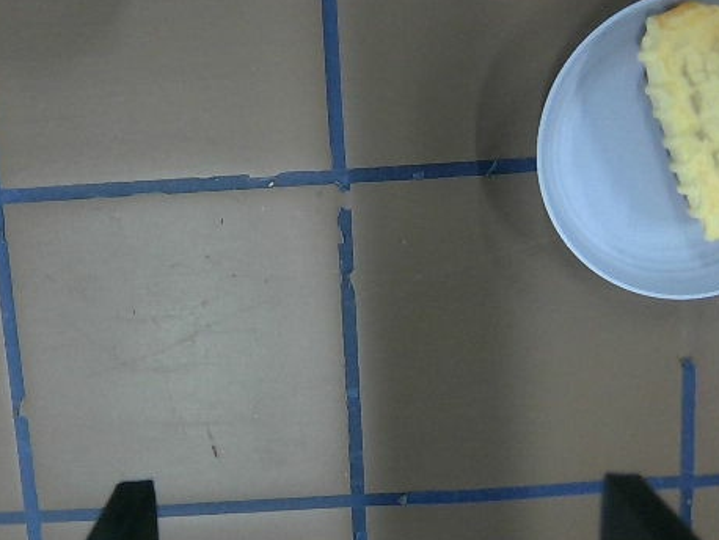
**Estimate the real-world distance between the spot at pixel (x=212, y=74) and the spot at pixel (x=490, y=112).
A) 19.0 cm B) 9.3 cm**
A) 19.0 cm

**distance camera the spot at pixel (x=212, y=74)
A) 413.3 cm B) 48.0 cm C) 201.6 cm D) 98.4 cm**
B) 48.0 cm

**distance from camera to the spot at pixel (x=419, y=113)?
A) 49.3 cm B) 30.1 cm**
A) 49.3 cm

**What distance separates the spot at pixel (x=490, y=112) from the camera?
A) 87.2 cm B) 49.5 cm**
B) 49.5 cm

